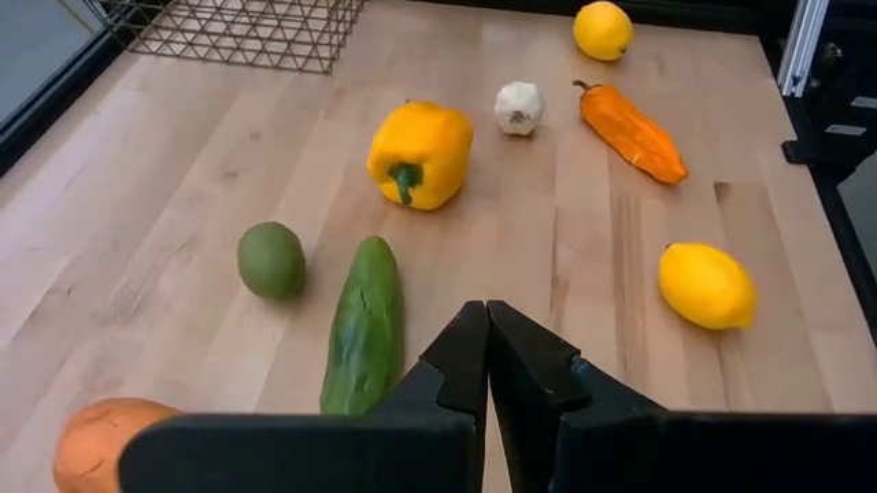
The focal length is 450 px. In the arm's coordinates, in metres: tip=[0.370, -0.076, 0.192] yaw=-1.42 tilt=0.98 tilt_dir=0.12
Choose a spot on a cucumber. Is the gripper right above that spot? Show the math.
Cucumber: pixel (363, 326)
Spot straight below the gripper: (444, 471)
Gap right in the image ~ -0.052 m
Gap up in the image ~ 0.075 m
Image right, in the arm's axes = (cos(yaw), sin(yaw)) = (cos(-1.42), sin(-1.42)) = (0.150, -0.989)
Image up, in the arm's axes = (-sin(yaw), cos(yaw)) = (0.989, 0.150)
Move = gap right * image right + gap up * image up = -0.052 * (0.150, -0.989) + 0.075 * (0.989, 0.150) = (0.066, 0.063) m
Target = tip + move = (0.370, -0.076) + (0.066, 0.063) = (0.436, -0.013) m
Distance to move = sqrt(0.066**2 + 0.063**2) = 0.091 m
Lined up (within 0.02 m)? 0.091 >= 0.02, so no
